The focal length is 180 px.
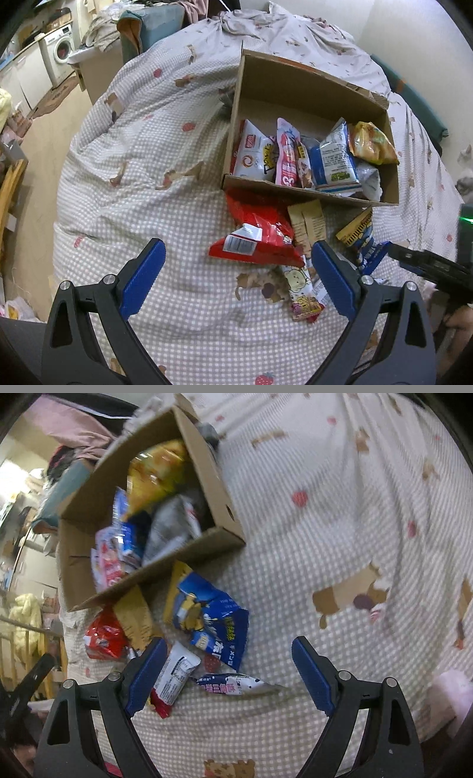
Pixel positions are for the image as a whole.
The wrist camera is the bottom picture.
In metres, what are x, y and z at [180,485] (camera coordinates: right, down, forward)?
(-0.047, -0.101, 0.151)

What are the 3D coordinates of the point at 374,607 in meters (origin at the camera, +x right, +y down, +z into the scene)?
(0.125, 0.016, 0.119)

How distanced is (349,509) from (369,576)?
0.084 metres

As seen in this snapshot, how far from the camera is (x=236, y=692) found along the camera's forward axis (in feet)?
0.497

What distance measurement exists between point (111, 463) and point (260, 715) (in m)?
0.358

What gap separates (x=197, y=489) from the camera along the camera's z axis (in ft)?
0.540

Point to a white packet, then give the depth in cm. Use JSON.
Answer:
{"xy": [177, 674], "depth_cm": 17.7}

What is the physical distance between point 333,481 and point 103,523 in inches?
16.12

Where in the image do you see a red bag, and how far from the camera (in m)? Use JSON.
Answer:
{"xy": [103, 638], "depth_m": 0.192}

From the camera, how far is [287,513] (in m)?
0.183

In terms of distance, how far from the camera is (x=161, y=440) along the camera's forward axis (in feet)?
0.559

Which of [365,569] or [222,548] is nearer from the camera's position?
[365,569]

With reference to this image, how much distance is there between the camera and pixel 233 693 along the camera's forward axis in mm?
153

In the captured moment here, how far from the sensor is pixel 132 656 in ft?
0.647

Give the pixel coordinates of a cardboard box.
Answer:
(228,512)

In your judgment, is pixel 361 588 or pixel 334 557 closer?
pixel 361 588

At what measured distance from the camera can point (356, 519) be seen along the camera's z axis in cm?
14.9

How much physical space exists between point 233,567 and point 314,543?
0.089m

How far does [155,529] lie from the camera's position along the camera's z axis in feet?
0.579

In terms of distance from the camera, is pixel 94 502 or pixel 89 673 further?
pixel 89 673
